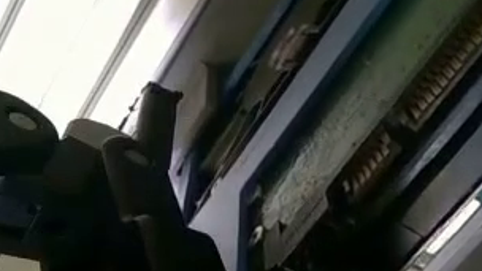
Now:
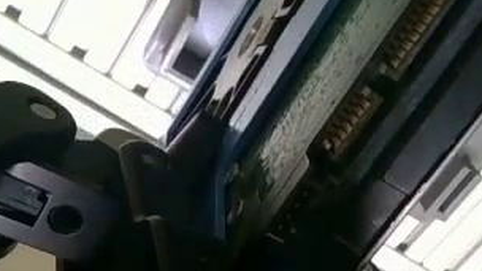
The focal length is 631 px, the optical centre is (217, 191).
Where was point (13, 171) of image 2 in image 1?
moved
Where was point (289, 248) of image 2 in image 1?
moved
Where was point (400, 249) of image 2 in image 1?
out of view
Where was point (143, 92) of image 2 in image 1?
hidden
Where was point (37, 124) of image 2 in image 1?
on the gripper
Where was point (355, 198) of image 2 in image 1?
moved
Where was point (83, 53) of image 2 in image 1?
hidden
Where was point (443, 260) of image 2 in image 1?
out of view
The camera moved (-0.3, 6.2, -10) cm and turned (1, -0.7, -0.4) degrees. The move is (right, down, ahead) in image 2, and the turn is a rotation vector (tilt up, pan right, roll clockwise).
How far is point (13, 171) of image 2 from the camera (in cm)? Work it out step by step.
In image 1: it moved, so can't triangulate
Depth ≈ 10.3 cm
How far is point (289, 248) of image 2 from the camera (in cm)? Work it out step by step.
In image 1: it moved, so can't triangulate
Depth ≈ 11.7 cm
